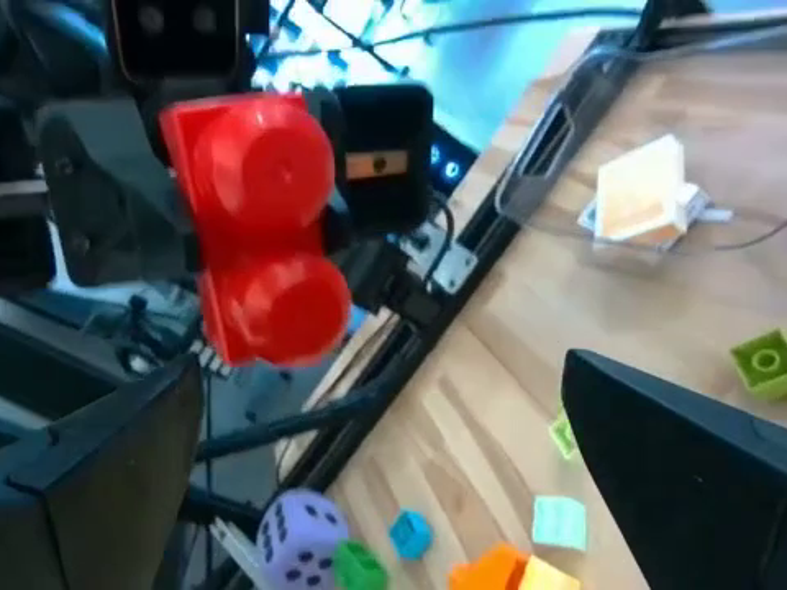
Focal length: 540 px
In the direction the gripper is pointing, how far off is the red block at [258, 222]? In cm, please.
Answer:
1.4
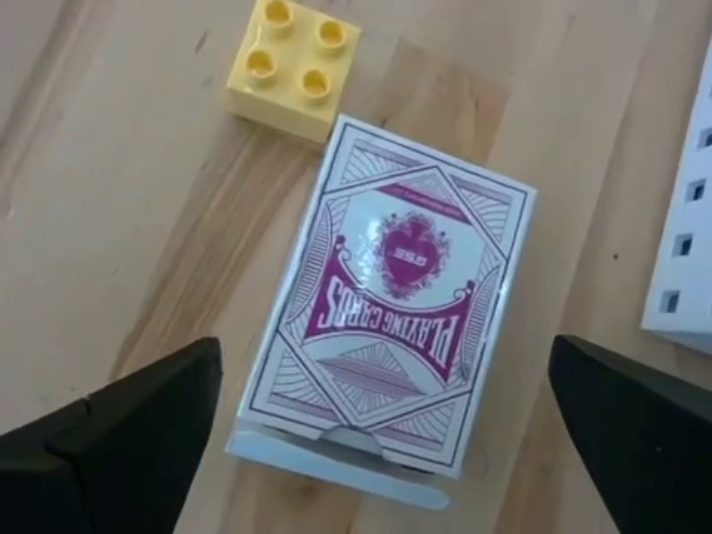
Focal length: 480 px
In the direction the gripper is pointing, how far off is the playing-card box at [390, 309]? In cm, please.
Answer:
2.7
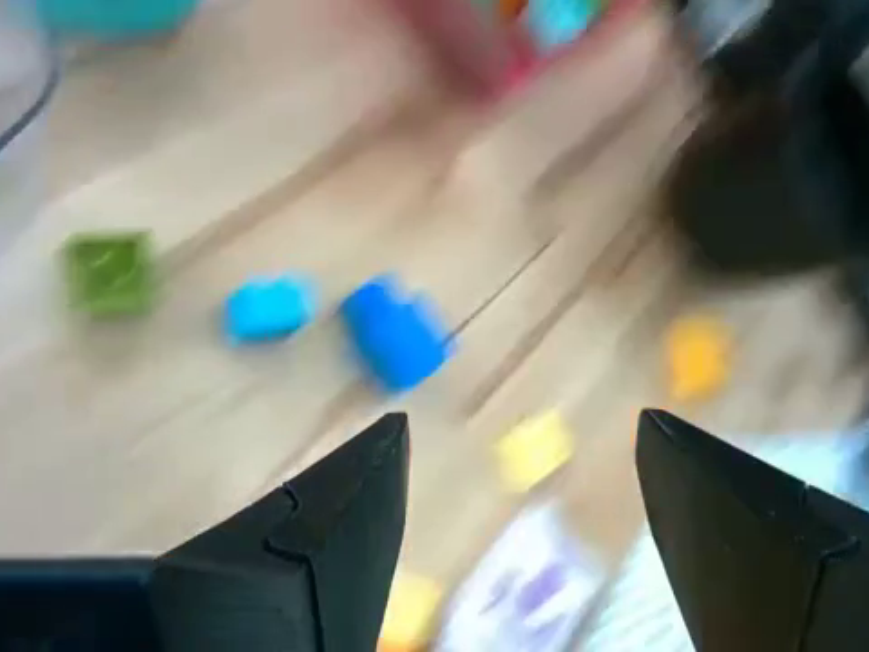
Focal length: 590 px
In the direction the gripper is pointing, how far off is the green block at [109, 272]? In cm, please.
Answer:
14.8
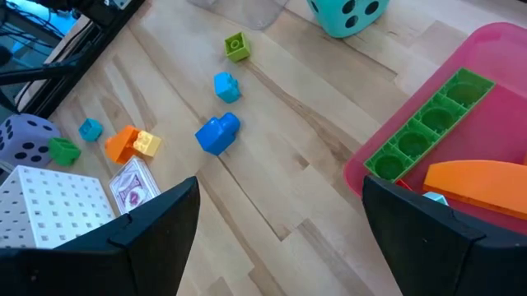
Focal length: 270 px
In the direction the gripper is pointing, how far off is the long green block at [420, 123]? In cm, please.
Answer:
14.3
